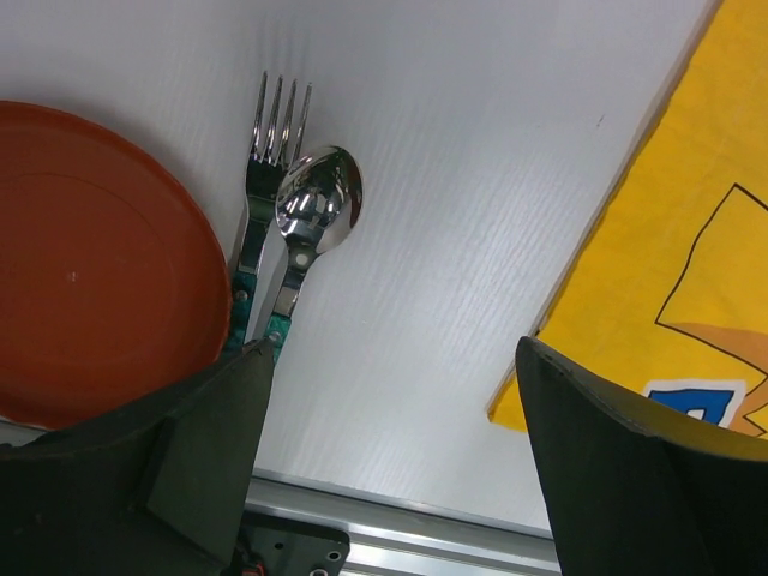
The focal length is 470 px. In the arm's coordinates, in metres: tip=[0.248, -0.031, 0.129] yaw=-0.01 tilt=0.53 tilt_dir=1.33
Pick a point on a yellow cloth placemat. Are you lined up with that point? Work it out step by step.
Yellow cloth placemat: pixel (660, 309)
Going straight down, the gripper lands at: (367, 250)
Error right in the image: about 0.180 m
Error up in the image: about -0.044 m
Image right, in the arm's axes = (cos(yaw), sin(yaw)) = (cos(-0.01), sin(-0.01)) = (1.000, -0.010)
Image up, in the arm's axes = (-sin(yaw), cos(yaw)) = (0.010, 1.000)
Move = error right * image right + error up * image up = 0.180 * (1.000, -0.010) + (-0.044) * (0.010, 1.000) = (0.180, -0.046) m
Goal = tip + move = (0.248, -0.031) + (0.180, -0.046) = (0.428, -0.077) m
Length of the move = sqrt(0.180^2 + (-0.046)^2) = 0.186 m
Lined up (within 0.02 m)? 0.186 >= 0.02, so no
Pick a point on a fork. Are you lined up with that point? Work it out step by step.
Fork: pixel (270, 159)
Going straight down, the gripper lands at: (367, 250)
Error right in the image: about -0.046 m
Error up in the image: about 0.050 m
Image right, in the arm's axes = (cos(yaw), sin(yaw)) = (cos(-0.01), sin(-0.01)) = (1.000, -0.010)
Image up, in the arm's axes = (-sin(yaw), cos(yaw)) = (0.010, 1.000)
Move = error right * image right + error up * image up = -0.046 * (1.000, -0.010) + 0.050 * (0.010, 1.000) = (-0.045, 0.050) m
Goal = tip + move = (0.248, -0.031) + (-0.045, 0.050) = (0.203, 0.019) m
Length of the move = sqrt((-0.045)^2 + 0.050^2) = 0.067 m
Lined up (within 0.02 m)? 0.067 >= 0.02, so no
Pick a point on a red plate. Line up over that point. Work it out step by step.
Red plate: pixel (115, 285)
Going straight down, the gripper lands at: (367, 250)
Error right in the image: about -0.135 m
Error up in the image: about -0.014 m
Image right, in the arm's axes = (cos(yaw), sin(yaw)) = (cos(-0.01), sin(-0.01)) = (1.000, -0.010)
Image up, in the arm's axes = (-sin(yaw), cos(yaw)) = (0.010, 1.000)
Move = error right * image right + error up * image up = -0.135 * (1.000, -0.010) + (-0.014) * (0.010, 1.000) = (-0.135, -0.013) m
Goal = tip + move = (0.248, -0.031) + (-0.135, -0.013) = (0.113, -0.044) m
Length of the move = sqrt((-0.135)^2 + (-0.013)^2) = 0.136 m
Lined up before the move (within 0.02 m)? 0.136 >= 0.02, so no
